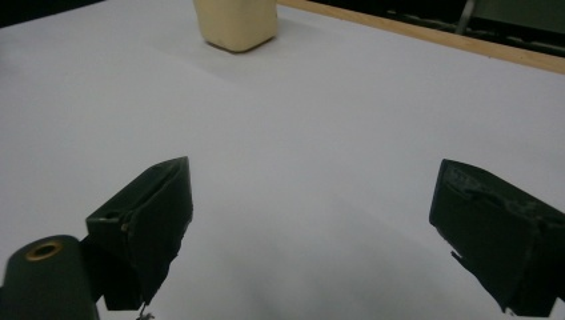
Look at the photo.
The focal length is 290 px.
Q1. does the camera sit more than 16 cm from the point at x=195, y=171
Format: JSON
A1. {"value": true}

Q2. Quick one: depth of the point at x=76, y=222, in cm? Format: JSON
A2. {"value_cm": 19.4}

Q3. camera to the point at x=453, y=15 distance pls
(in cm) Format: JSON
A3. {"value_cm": 186.4}

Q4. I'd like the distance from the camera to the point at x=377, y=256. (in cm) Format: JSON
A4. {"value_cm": 17.1}

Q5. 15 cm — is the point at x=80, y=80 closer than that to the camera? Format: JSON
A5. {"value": false}

